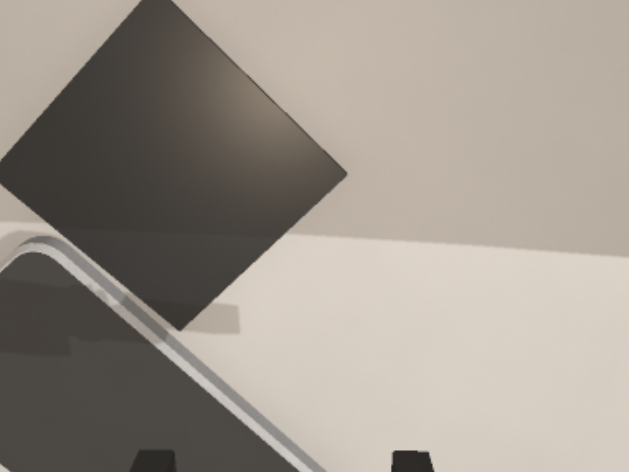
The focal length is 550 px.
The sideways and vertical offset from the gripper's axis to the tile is 3 cm to the left and 6 cm up.
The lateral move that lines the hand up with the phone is 6 cm to the left.
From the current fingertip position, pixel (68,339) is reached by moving 7 cm to the left, 1 cm up and 4 cm forward.
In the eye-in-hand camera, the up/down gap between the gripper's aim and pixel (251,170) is 6 cm up.
